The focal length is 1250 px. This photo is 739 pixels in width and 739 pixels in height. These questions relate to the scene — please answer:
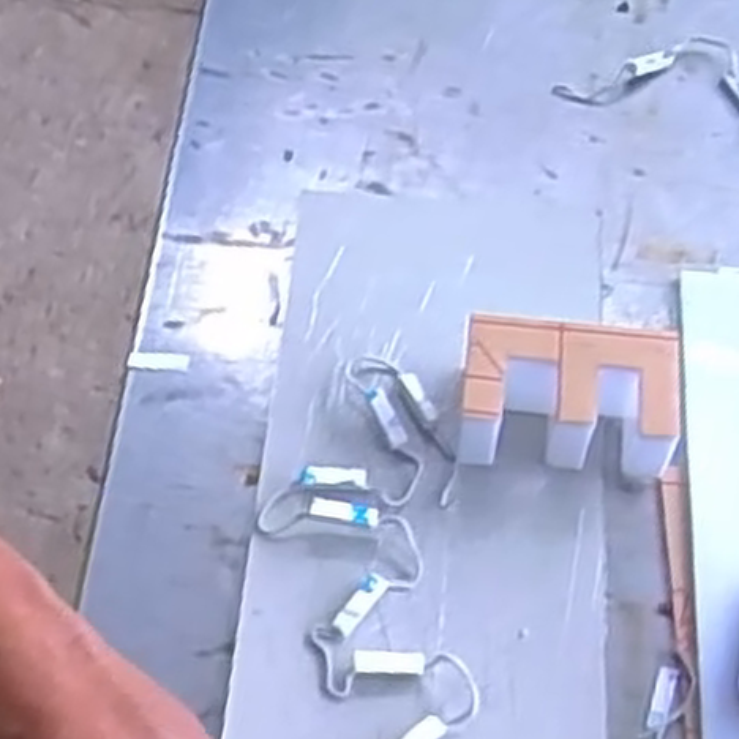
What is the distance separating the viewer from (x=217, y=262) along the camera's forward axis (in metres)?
0.567

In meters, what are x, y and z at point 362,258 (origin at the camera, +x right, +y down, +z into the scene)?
(-0.003, -0.050, 0.563)

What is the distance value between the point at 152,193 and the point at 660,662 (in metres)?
1.167

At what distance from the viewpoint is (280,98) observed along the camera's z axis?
2.003 ft

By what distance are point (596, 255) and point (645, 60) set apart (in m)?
0.120

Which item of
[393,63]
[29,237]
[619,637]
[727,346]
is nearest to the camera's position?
[619,637]

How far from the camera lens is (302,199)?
1.910ft

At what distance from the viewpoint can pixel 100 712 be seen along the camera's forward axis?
0.272 m

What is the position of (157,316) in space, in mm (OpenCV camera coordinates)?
(-93, -23, 554)

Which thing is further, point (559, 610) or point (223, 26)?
point (223, 26)

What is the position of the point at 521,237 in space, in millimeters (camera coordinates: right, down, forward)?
(69, -60, 566)

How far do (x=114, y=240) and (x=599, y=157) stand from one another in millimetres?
1008

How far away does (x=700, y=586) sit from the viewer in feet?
1.557

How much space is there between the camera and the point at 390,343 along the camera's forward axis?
536 mm

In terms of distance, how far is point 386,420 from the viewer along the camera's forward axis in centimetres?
51.0

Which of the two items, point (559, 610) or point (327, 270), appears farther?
point (327, 270)

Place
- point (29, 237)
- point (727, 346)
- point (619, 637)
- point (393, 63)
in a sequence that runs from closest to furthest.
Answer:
point (619, 637)
point (727, 346)
point (393, 63)
point (29, 237)

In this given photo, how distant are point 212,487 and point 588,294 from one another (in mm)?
185

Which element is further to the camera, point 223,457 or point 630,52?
point 630,52

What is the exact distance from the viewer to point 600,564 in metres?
0.490

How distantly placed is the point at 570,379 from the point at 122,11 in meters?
1.373

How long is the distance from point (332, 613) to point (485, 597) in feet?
0.194

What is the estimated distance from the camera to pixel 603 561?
491 mm
